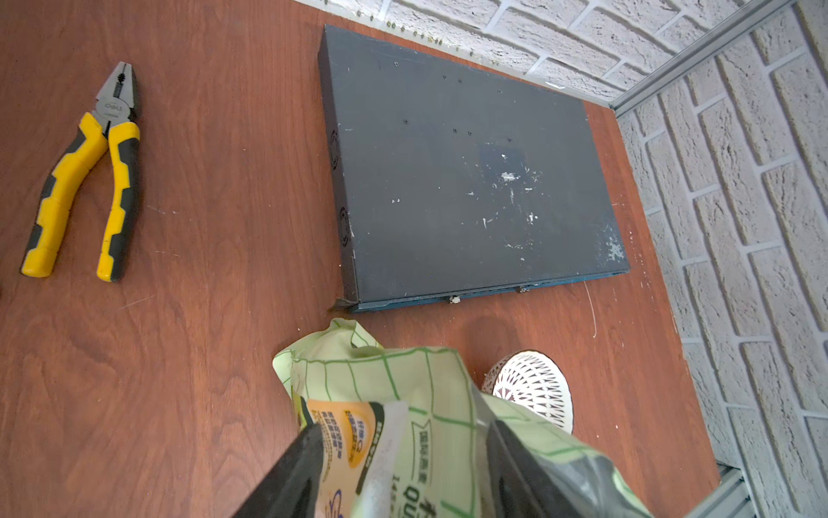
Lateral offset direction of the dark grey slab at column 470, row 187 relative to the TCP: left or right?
right
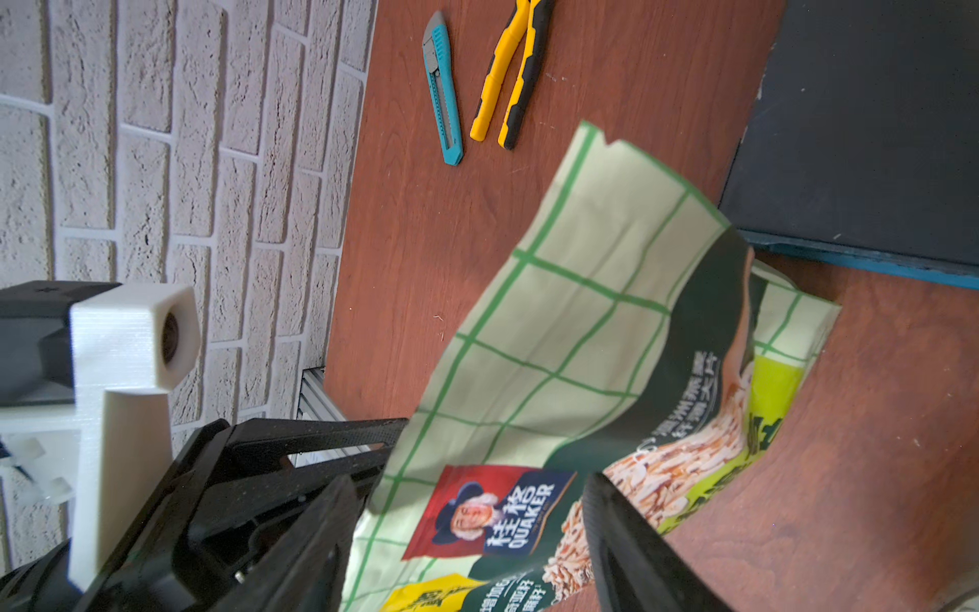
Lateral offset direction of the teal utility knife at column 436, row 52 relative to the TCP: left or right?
left
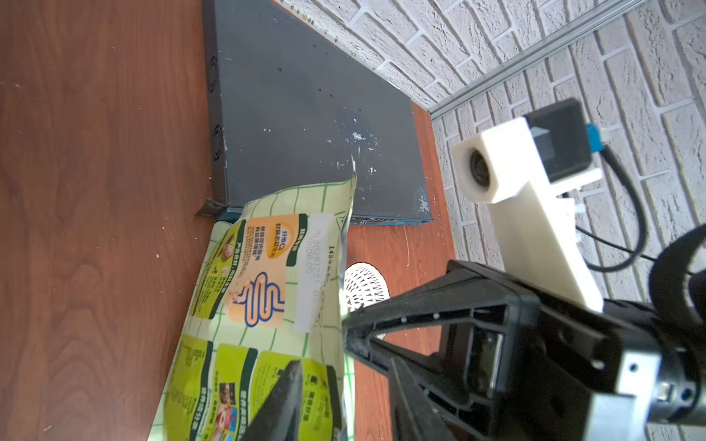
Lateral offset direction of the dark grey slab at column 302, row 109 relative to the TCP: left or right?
left
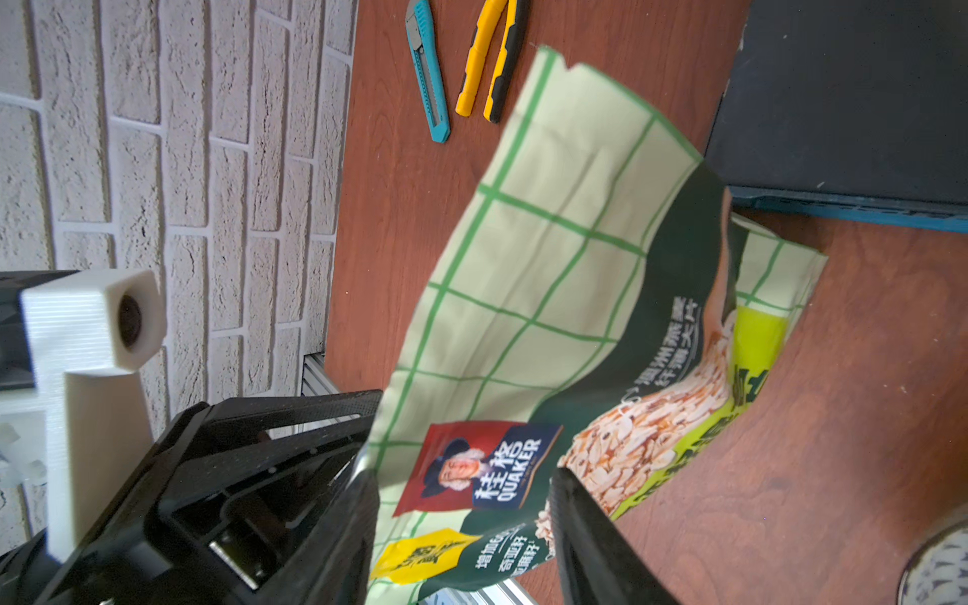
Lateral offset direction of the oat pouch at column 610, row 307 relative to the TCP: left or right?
right
